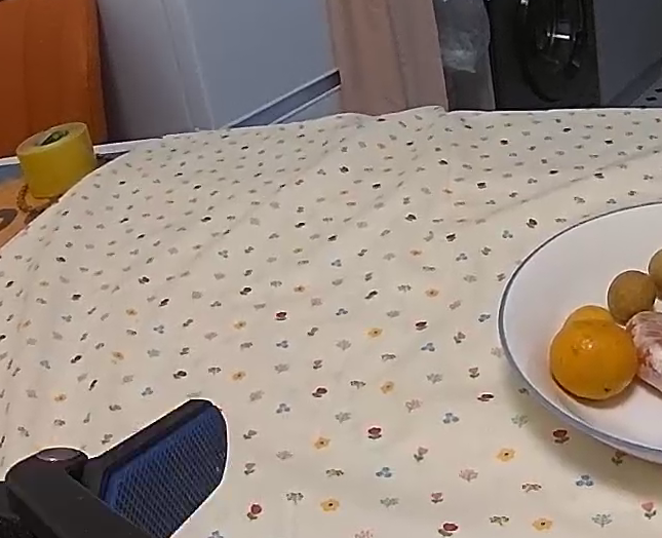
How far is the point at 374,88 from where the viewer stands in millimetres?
1485

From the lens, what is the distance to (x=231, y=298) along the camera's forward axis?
50.1cm

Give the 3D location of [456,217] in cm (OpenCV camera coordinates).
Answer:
(8.7, -3.6, 53.0)

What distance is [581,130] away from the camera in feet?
2.047

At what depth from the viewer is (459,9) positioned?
163.9 centimetres

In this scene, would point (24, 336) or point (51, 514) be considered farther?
point (24, 336)

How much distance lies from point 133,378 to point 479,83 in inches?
59.19

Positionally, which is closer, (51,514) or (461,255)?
(51,514)

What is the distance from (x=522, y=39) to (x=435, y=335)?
1.649 m

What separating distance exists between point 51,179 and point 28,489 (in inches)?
27.95

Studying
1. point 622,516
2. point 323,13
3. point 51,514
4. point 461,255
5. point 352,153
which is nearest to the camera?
point 51,514

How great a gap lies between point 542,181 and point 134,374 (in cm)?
32.1

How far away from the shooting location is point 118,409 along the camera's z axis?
16.46 inches

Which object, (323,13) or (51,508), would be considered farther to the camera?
(323,13)

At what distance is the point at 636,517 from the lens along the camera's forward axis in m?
0.280

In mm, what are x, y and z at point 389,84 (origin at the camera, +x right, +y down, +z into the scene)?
(112, -365, 1493)

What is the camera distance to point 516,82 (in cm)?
190.2

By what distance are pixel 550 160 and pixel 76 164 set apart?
46.4 cm

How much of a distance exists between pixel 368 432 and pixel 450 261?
0.501 ft

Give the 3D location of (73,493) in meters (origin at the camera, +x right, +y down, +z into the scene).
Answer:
(-0.031, 0.026, 0.084)

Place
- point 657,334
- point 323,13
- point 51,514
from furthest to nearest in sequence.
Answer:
1. point 323,13
2. point 657,334
3. point 51,514

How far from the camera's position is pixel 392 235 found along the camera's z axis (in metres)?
0.522

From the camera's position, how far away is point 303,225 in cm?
57.1
